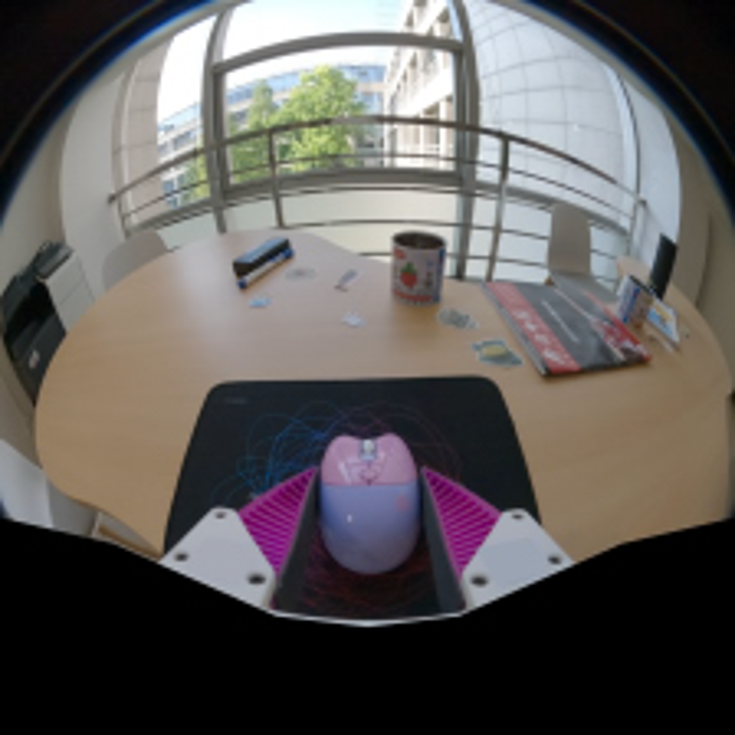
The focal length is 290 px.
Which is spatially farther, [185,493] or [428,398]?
[428,398]

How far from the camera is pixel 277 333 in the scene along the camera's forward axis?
1.133ft

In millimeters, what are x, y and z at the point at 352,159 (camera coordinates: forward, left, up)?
(1293, 86, 1158)

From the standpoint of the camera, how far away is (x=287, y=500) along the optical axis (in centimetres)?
11.7

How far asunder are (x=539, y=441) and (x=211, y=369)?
13.98 inches

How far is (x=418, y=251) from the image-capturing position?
0.33m

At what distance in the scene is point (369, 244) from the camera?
1.65 metres

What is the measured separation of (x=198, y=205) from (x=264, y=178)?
1.657ft

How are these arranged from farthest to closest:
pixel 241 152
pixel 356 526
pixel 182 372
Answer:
pixel 241 152
pixel 182 372
pixel 356 526

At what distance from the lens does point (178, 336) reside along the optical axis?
352 mm

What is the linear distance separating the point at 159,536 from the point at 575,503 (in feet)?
1.17

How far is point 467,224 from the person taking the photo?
1506 millimetres

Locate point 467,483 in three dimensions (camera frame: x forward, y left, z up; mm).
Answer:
(201, -77, -91)

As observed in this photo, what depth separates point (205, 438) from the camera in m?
0.23

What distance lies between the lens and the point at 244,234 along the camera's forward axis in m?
0.69

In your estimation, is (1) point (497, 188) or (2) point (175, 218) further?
(2) point (175, 218)

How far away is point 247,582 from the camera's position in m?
0.06

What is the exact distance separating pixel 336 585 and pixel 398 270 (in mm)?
346

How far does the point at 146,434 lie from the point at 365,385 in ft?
0.81

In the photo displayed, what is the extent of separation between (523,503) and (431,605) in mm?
106

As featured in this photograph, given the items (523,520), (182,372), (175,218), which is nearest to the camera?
(523,520)

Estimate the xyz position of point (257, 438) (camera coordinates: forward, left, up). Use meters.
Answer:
(0.235, 0.097, -0.063)

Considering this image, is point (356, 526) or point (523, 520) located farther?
point (356, 526)
